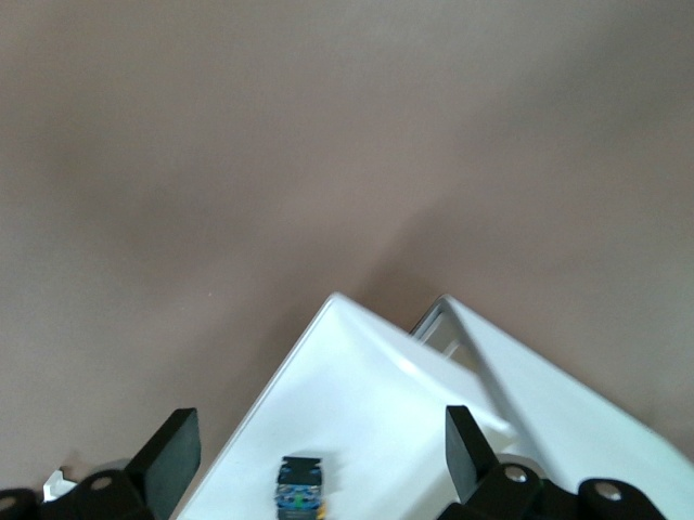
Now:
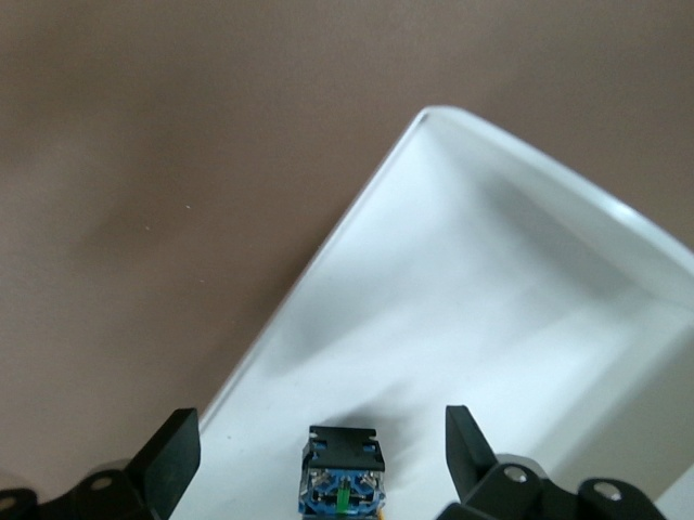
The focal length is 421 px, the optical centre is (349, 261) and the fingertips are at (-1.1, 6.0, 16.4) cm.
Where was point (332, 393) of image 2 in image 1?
[294, 439]
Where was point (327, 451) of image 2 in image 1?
[291, 473]
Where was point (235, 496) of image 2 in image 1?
[240, 496]
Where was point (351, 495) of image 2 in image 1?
[303, 498]
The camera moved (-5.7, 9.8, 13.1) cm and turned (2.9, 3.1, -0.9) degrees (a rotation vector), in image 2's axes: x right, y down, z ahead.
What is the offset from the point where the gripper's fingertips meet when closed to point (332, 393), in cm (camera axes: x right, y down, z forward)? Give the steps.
In image 1: (294, 439)
Lens distortion: small
Without the rotation = (294, 439) rotated by (-2.9, -3.1, 0.9) degrees = (266, 465)
Disparity in y = 465 - 393 = 72 px
Pixels from centre = 465 - 261 = 204 px
Depth = (focal length * move down - pixels from centre * move ahead) / disparity = (421 * 9.8 - 204 * 13.1) / 72 = (4125.8 - 2672.4) / 72 = 1453.4 / 72 = 20.2 cm
Right of the camera = (x - centre x) * depth / focal length = (332 - 349) * 20.2 / 421 = -0.8 cm
Down from the camera = (y - centre y) * depth / focal length = (393 - 261) * 20.2 / 421 = 6.3 cm
From the fingertips = (right, down, depth) - fingertips = (-0.8, 6.3, 20.2) - (-1.1, 6.0, 16.4) = (0.3, 0.3, 3.8) cm
Between the fingers? no
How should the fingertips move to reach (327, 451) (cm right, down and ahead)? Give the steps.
In image 1: (291, 473)
Lens distortion: small
Without the rotation = (291, 473) rotated by (-2.9, -3.1, 0.9) degrees = (262, 501)
Disparity in x = 262 - 327 = -65 px
Pixels from centre = 262 - 349 = -87 px
Depth = (focal length * move right - pixels from centre * move ahead) / disparity = (421 * (-5.7) - (-87) * 13.1) / (-65) = (-2399.7 - (-1139.7)) / (-65) = -1260 / (-65) = 19.4 cm
Right of the camera = (x - centre x) * depth / focal length = (327 - 349) * 19.4 / 421 = -1.0 cm
Down from the camera = (y - centre y) * depth / focal length = (451 - 261) * 19.4 / 421 = 8.8 cm
From the fingertips = (right, down, depth) - fingertips = (-1.0, 8.8, 19.4) - (-1.1, 6.0, 16.4) = (0.1, 2.8, 3.0) cm
Between the fingers? no
